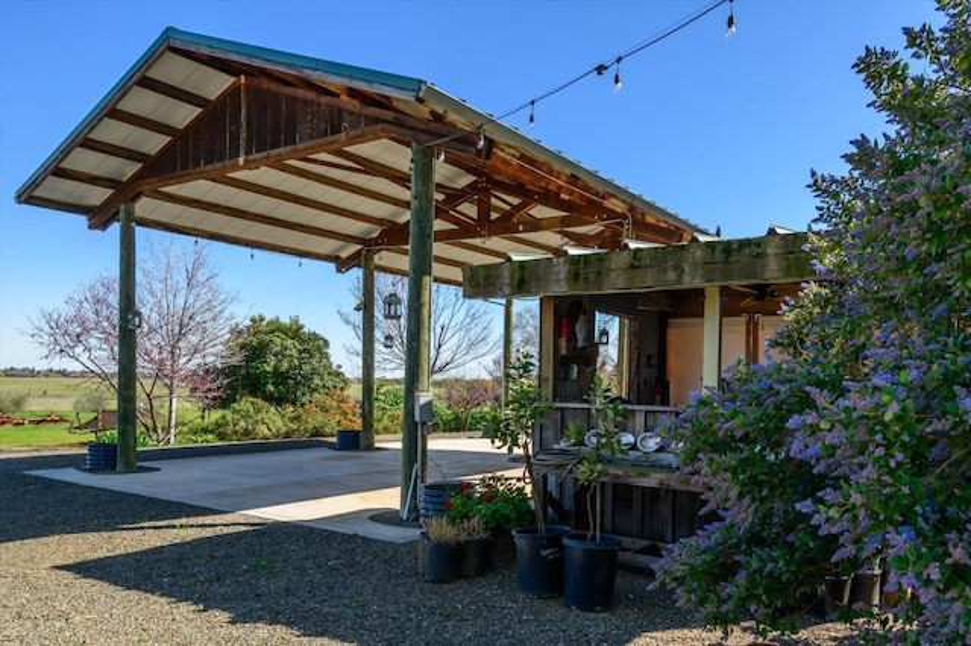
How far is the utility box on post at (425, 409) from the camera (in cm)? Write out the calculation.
Endpoints: (424, 392), (424, 423)
Real size ≈ 30.6 cm
Apparent size = 423 - 392 = 31 px
Focal length ≈ 730 px
Distance from the camera = focal length · real size / apparent size = 730 · 30.6 / 31 = 720.6 cm
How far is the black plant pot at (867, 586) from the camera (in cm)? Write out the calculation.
Endpoints: (866, 570), (866, 607)
Real size ≈ 23.6 cm
Apparent size = 607 - 570 = 37 px
Distance from the camera = focal length · real size / apparent size = 730 · 23.6 / 37 = 465.6 cm
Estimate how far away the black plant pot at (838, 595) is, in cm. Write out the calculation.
Endpoints: (835, 577), (835, 618)
Real size ≈ 25.8 cm
Apparent size = 618 - 577 = 41 px
Distance from the camera = focal length · real size / apparent size = 730 · 25.8 / 41 = 459.4 cm
